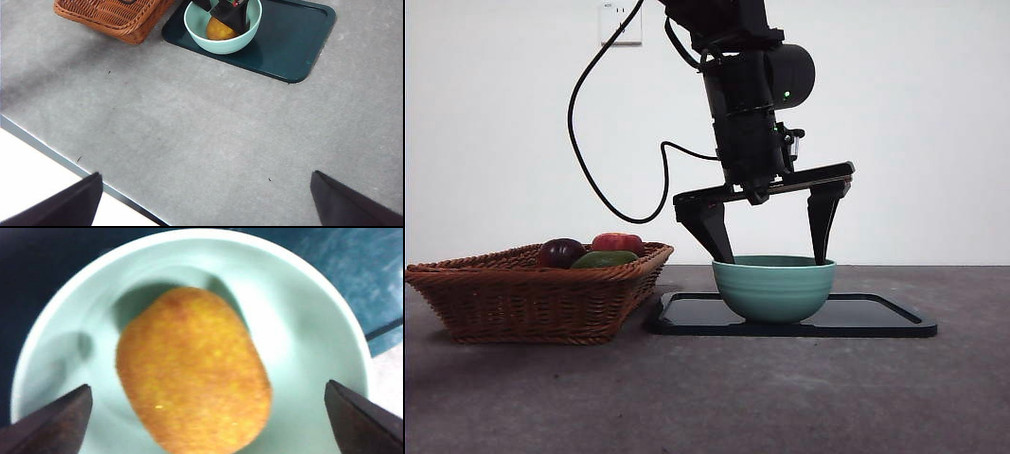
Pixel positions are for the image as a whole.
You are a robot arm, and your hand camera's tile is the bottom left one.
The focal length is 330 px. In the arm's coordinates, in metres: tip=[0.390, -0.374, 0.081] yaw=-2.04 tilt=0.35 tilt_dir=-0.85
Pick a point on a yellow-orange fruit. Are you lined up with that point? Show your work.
Yellow-orange fruit: pixel (193, 372)
Where the gripper would land: (212, 390)
Offset right in the image ≈ -0.007 m
Offset up in the image ≈ 0.008 m
Image right, in the arm's axes = (cos(yaw), sin(yaw)) = (cos(-2.04), sin(-2.04)) = (-0.452, -0.892)
Image up, in the arm's axes = (-sin(yaw), cos(yaw)) = (0.892, -0.452)
Move = offset right × image right + offset up × image up = -0.007 × (-0.452, -0.892) + 0.008 × (0.892, -0.452) = (0.010, 0.003) m
Target = tip + move = (0.390, -0.374) + (0.010, 0.003) = (0.400, -0.371) m
Length of the move = √(0.010² + 0.003²) = 0.010 m
Lined up (within 0.02 m)? 0.010 < 0.02, so yes
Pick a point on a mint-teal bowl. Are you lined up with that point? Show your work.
Mint-teal bowl: pixel (315, 319)
Where the gripper would land: (212, 390)
Offset right in the image ≈ 0.043 m
Offset up in the image ≈ 0.026 m
Image right, in the arm's axes = (cos(yaw), sin(yaw)) = (cos(-2.04), sin(-2.04)) = (-0.452, -0.892)
Image up, in the arm's axes = (-sin(yaw), cos(yaw)) = (0.892, -0.452)
Move = offset right × image right + offset up × image up = 0.043 × (-0.452, -0.892) + 0.026 × (0.892, -0.452) = (0.004, -0.050) m
Target = tip + move = (0.390, -0.374) + (0.004, -0.050) = (0.394, -0.424) m
Length of the move = √(0.004² + (-0.050)²) = 0.050 m
Lined up (within 0.02 m)? 0.050 ≥ 0.02, so no
